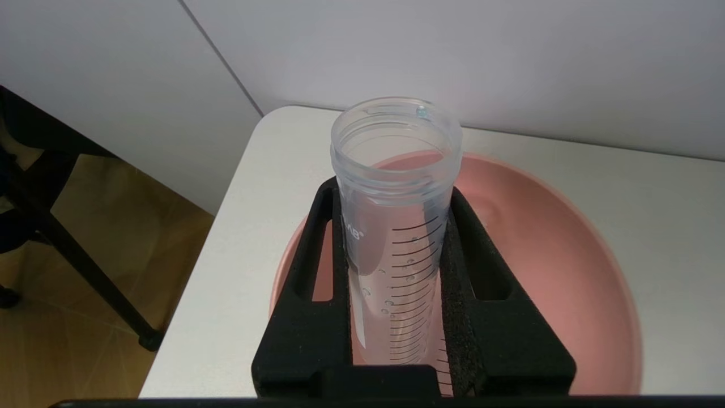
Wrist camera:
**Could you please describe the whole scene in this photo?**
A black gripper holds a clear plastic tube with graduation marks above a round pink bowl on a white tabletop. Behind the table are pale grey-white panels, and a brown floor with some black legs of furniture or equipment shows at the left.

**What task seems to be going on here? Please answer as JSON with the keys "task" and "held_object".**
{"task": "holding a tube over a bowl, perhaps to move it or place it", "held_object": "clear graduated plastic tube"}

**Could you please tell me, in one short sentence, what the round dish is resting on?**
The round dish is resting on the white tabletop.

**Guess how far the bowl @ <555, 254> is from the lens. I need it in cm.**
17.7 centimetres

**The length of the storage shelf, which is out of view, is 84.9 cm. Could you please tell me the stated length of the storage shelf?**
It is 84.9 cm.

